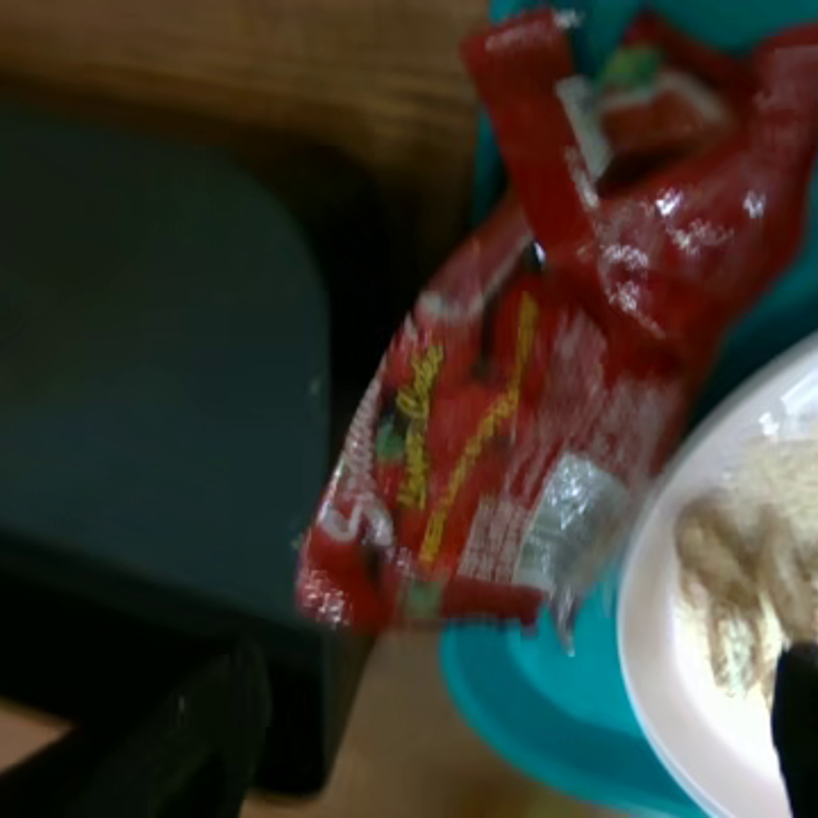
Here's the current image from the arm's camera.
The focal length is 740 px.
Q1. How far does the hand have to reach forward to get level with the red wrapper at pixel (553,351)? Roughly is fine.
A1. 5 cm.

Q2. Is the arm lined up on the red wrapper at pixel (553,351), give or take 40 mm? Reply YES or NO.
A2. YES.

